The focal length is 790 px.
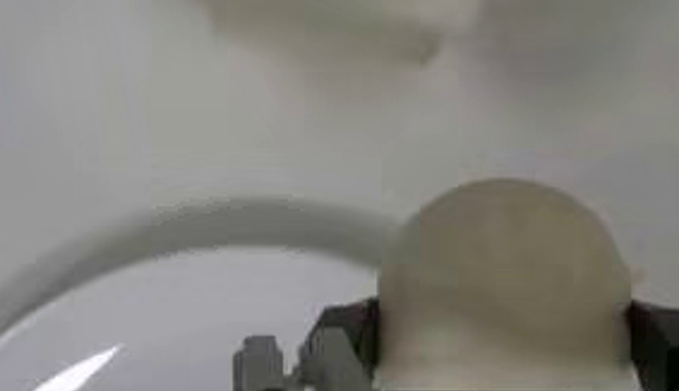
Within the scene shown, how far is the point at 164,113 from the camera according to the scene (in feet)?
1.428

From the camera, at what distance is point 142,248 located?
42.6cm

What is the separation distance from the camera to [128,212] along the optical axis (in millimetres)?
428

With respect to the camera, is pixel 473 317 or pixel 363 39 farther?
pixel 363 39

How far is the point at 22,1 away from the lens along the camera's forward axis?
0.440 metres

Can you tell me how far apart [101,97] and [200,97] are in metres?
0.050

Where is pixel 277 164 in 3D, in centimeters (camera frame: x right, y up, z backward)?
(-3.2, 1.7, -43.5)

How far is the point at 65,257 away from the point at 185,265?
0.059m

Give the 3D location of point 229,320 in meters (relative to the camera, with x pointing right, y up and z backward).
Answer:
(-0.052, -0.061, -0.409)

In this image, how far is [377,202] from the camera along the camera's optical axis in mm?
436

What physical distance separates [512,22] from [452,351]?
294 millimetres

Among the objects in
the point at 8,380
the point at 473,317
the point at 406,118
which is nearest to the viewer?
the point at 473,317

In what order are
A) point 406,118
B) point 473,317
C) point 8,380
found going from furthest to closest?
1. point 406,118
2. point 8,380
3. point 473,317

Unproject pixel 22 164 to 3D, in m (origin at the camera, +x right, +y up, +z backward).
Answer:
(-0.158, 0.017, -0.428)

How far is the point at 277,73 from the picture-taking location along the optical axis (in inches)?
17.41

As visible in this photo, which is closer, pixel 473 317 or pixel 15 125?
pixel 473 317

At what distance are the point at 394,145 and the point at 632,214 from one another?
146mm

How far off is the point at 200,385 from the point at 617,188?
0.825 ft

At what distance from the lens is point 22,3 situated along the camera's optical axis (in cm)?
44.0

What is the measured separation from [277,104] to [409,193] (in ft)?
0.286

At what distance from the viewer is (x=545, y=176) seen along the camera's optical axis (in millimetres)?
443

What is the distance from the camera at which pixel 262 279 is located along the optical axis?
0.418 meters
